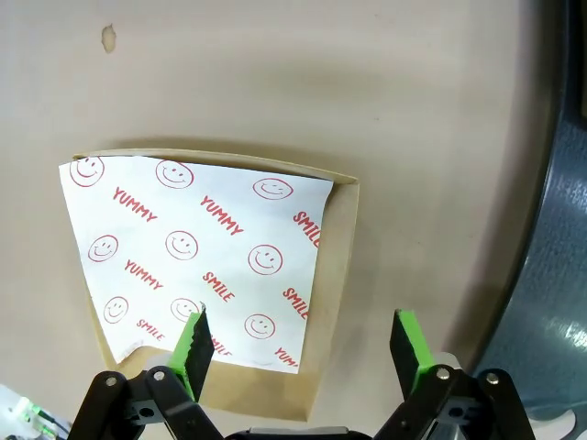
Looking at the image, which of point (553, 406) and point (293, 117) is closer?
point (293, 117)

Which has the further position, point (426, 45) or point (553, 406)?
point (553, 406)

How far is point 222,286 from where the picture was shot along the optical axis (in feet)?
0.56

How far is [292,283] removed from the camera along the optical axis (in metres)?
0.17

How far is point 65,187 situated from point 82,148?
0.124 feet

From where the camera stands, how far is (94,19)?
12.7 cm

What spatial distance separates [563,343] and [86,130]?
1.103 feet

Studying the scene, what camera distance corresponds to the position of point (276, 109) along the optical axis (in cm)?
14.5

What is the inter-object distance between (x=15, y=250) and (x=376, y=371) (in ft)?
0.87

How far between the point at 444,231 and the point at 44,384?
0.36m

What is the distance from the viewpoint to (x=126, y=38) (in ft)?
0.43

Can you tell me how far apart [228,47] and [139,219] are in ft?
0.30

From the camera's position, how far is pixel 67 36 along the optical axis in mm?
130

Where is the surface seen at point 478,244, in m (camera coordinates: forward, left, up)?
(0.161, -0.097, -0.009)

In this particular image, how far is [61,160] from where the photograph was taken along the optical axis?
0.511ft

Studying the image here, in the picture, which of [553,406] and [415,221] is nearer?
[415,221]

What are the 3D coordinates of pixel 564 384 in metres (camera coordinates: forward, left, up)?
(0.191, -0.223, -0.132)

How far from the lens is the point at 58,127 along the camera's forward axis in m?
0.15

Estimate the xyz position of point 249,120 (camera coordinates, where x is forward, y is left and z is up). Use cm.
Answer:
(14.7, 2.2, 4.9)

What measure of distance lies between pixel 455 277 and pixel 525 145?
0.08 meters

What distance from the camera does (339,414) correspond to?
20.6 cm
